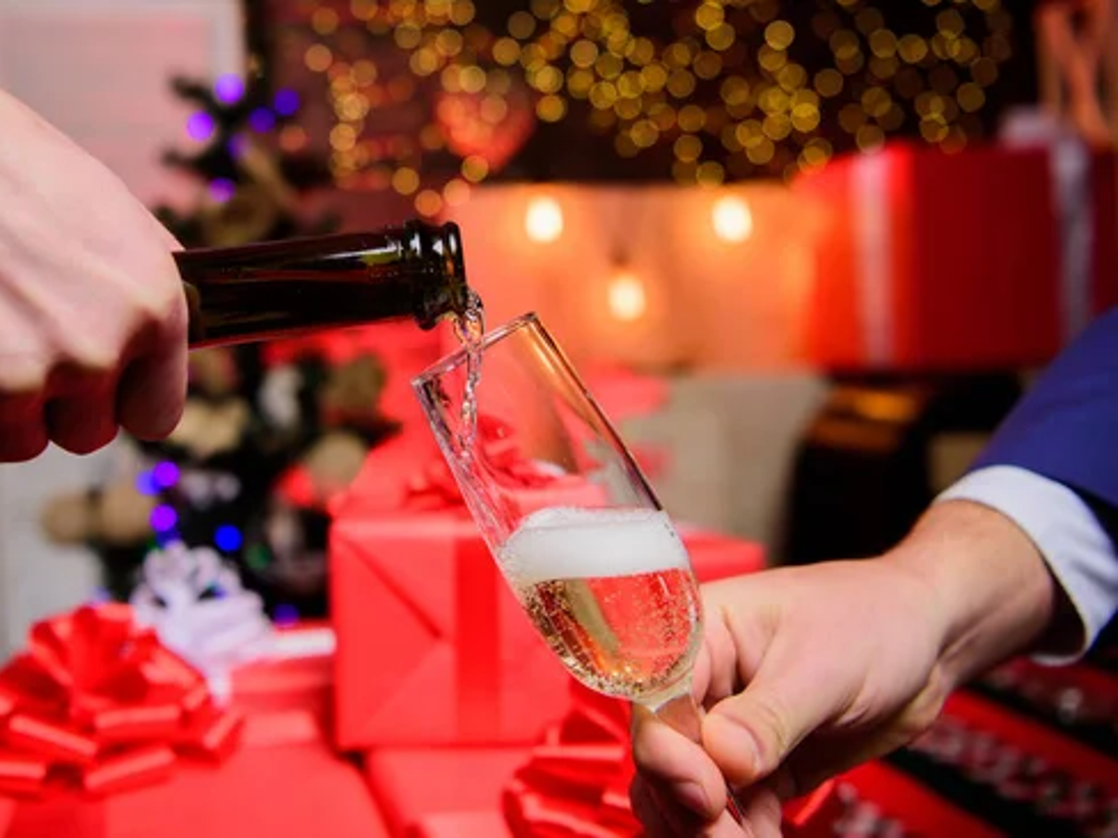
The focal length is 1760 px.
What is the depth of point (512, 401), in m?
0.599
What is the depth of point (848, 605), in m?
0.674
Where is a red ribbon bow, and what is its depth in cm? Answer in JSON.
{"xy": [83, 713], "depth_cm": 78.3}
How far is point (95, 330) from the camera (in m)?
0.477
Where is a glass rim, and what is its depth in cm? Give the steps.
Pixel: (486, 344)
Edge pixels: (413, 383), (534, 314)
Apparent size = sqrt((534 - 413)^2 + (383 - 314)^2) = 139 px
Physical size: about 4.7 cm
Distance from the camera = focal length * physical size / apparent size = 1760 * 4.7 / 139 = 59.5 cm
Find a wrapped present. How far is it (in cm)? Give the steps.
Pixel: (434, 612)
Edge pixels: (402, 438), (459, 742)
Apparent size = sqrt((459 - 402)^2 + (742 - 438)^2) = 309 px
Physical size: about 14.3 cm
Distance from the camera = focal length * physical size / apparent size = 1760 * 14.3 / 309 = 81.4 cm
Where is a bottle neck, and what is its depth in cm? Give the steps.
Pixel: (324, 282)
Edge pixels: (189, 298), (463, 269)
Apparent size = sqrt((463 - 189)^2 + (298 - 269)^2) = 276 px
Physical size: about 9.2 cm
Distance from the camera = focal length * physical size / apparent size = 1760 * 9.2 / 276 = 58.7 cm
